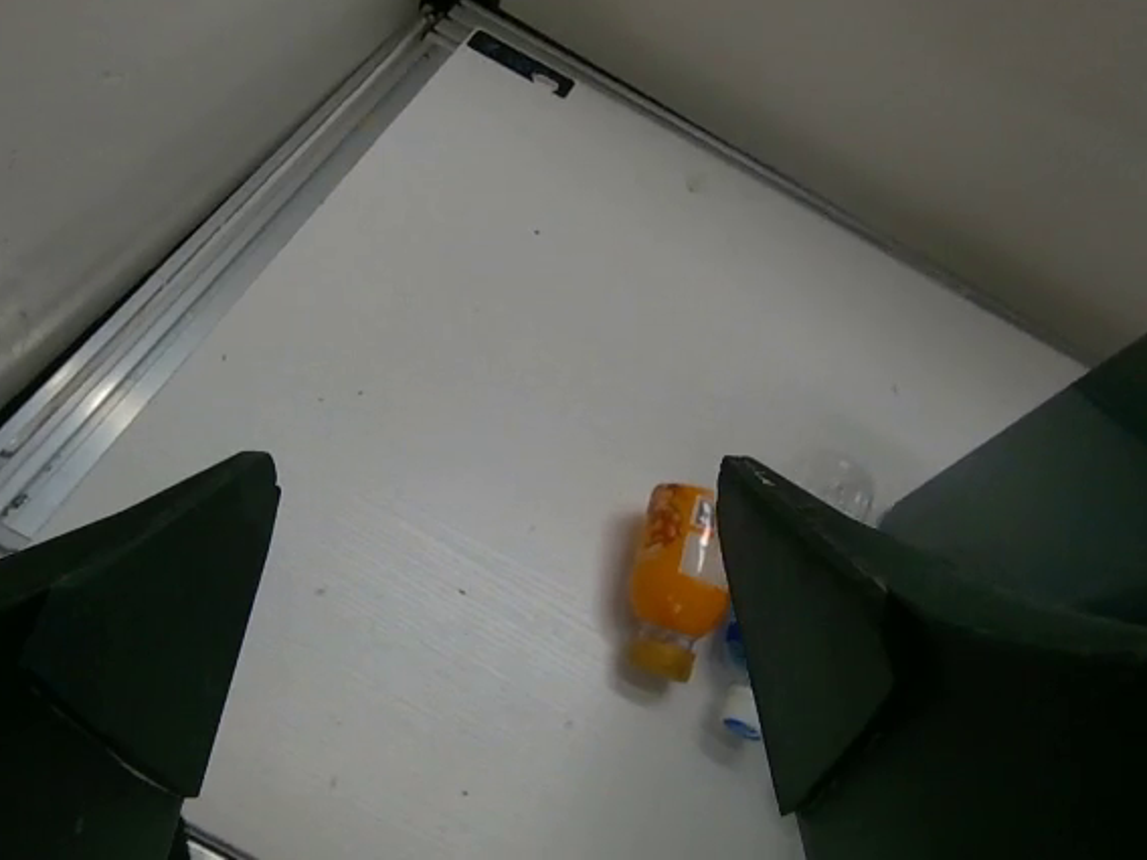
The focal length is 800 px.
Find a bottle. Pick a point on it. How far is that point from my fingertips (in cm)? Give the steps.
Where the fingertips would meet: pixel (492, 471), depth: about 14.9 cm
Bottle: pixel (678, 575), depth: about 48.7 cm
Ahead = object depth - fingertip depth = 48.7 - 14.9 = 33.8 cm
Right of the fingertips: about 10.2 cm
Down from the fingertips: about 10.2 cm
Straight-line distance = sqrt(ahead^2 + right^2 + down^2) = sqrt(33.8^2 + 10.2^2 + 10.2^2) = 36.7 cm
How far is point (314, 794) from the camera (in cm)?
42.2
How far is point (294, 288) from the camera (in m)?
0.574
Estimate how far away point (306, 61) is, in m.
0.640
